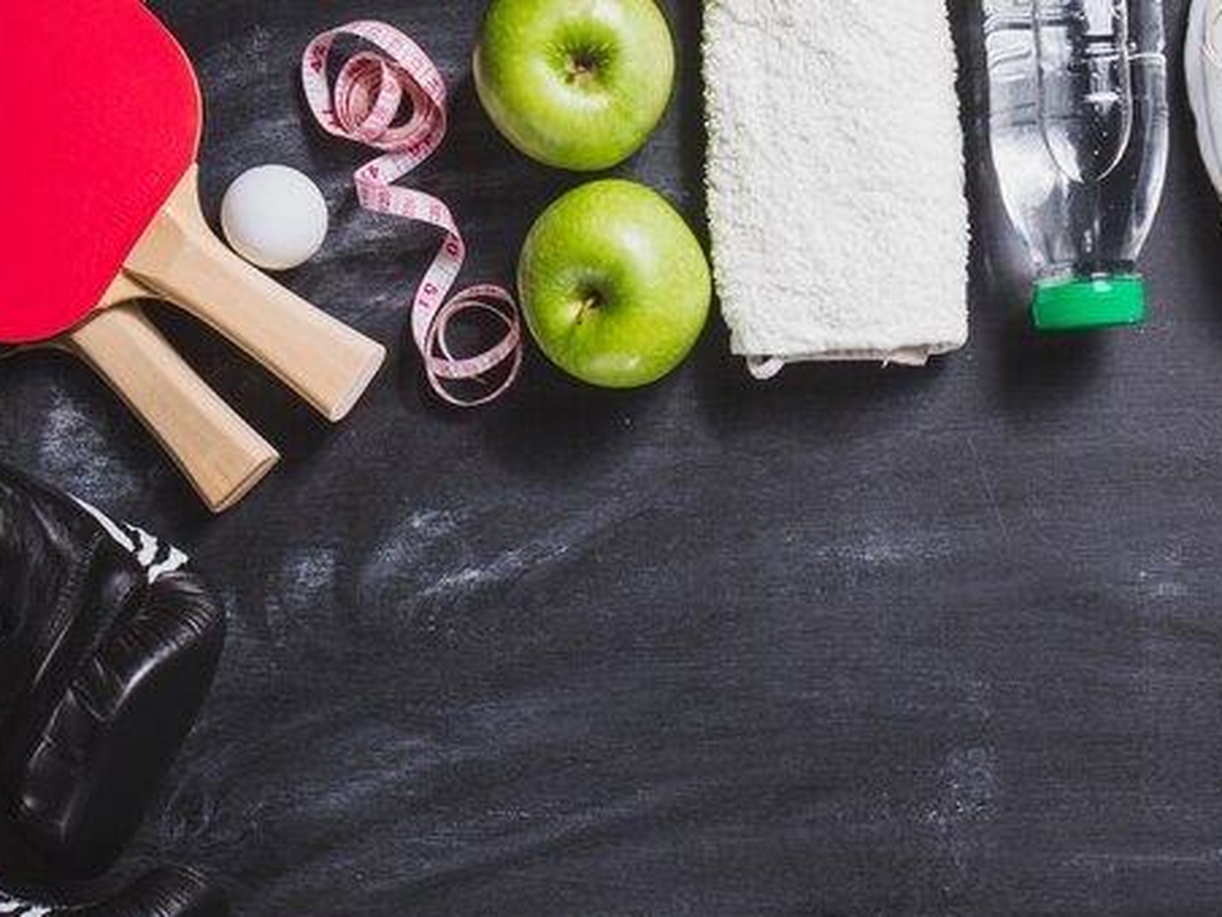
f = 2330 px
Looking through the camera, the green apple at (615, 285) is about 851 mm away.
From the look of it, the surface at (385, 553) is 901 mm from the camera.
Seen from the camera, the white ping pong ball lies at a depth of 872 mm.
distance from the green apple at (615, 285) to the surface at (385, 553) is roughly 144 mm
From the surface at (520, 542) to the measuring tape at (379, 193) it is 144 mm.
